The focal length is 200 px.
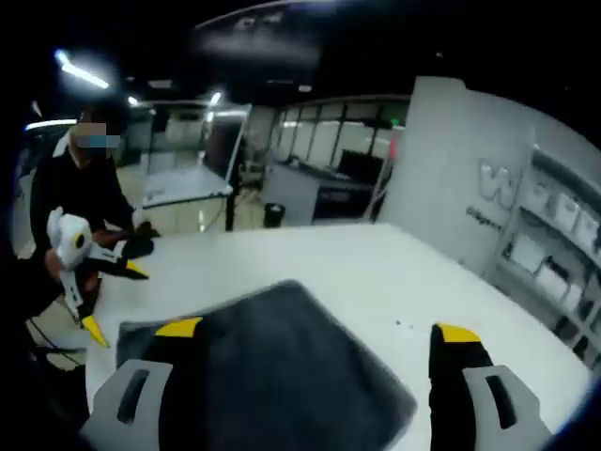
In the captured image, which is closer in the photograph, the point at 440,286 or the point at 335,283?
the point at 335,283

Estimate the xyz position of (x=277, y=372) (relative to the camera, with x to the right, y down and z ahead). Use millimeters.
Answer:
(-48, 187, 221)

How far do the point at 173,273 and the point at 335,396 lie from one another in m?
0.379

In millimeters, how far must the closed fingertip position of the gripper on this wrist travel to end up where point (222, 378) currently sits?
191

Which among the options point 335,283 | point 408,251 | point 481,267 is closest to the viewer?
point 335,283

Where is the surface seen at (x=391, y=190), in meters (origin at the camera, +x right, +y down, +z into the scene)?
(1.096, -0.622, 2.602)

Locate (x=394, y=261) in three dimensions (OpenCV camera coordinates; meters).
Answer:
(0.279, 0.092, 0.636)

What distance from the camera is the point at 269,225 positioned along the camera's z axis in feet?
7.715

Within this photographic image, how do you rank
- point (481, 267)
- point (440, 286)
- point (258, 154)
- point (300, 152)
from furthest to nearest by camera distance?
point (300, 152), point (258, 154), point (481, 267), point (440, 286)

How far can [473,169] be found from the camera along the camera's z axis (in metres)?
1.715

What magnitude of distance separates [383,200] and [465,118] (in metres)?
1.701

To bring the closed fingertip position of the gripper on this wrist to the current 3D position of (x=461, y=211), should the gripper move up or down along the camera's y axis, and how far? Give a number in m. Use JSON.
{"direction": "up", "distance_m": 0.333}

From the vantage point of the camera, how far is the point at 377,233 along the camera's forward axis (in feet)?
2.812

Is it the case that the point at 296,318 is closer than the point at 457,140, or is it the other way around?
the point at 296,318

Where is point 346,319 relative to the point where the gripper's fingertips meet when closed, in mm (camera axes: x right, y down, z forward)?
(54, 108, 228)

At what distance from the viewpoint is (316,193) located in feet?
7.043

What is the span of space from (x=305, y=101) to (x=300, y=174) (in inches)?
145.70

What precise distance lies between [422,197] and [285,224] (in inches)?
72.22

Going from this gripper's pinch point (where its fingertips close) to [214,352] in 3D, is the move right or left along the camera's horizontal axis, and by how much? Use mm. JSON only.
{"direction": "left", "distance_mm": 148}

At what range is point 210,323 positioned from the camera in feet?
0.849

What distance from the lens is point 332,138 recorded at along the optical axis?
4239 millimetres

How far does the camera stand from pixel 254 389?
0.188 metres

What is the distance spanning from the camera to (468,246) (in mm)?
1888

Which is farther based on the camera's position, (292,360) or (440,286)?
(440,286)

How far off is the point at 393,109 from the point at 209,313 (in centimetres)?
394.6

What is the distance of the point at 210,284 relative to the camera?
0.356m

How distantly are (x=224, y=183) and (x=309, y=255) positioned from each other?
0.313 meters
